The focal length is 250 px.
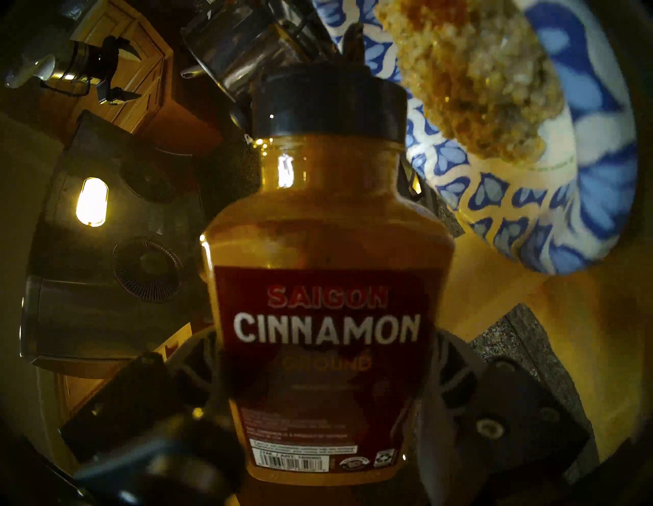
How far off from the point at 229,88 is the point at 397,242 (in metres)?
0.250

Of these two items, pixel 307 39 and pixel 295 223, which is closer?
pixel 295 223

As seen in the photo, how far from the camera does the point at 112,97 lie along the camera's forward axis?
375 mm

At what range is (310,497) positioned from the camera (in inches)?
14.91

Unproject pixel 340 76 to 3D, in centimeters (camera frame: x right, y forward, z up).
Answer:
(0.4, 6.3, 4.8)

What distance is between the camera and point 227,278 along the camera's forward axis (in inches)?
2.75

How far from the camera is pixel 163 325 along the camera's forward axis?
58.5cm

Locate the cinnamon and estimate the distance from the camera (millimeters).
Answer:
(324, 282), 68 millimeters

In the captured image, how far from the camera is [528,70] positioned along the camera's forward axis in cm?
6.2

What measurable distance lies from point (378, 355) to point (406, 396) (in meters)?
0.024

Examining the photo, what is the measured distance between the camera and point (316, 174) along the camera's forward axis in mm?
72

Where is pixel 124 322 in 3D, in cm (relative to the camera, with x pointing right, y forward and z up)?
(-46.3, 50.4, -15.9)

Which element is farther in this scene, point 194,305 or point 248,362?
point 194,305

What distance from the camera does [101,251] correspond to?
0.544 m

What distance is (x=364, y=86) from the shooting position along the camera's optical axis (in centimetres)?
6.5

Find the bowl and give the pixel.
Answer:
(601, 197)

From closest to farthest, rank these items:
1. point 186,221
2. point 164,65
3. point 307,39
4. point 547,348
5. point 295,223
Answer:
1. point 295,223
2. point 307,39
3. point 547,348
4. point 186,221
5. point 164,65

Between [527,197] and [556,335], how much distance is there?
19.6 cm

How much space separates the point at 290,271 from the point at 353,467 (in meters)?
0.091
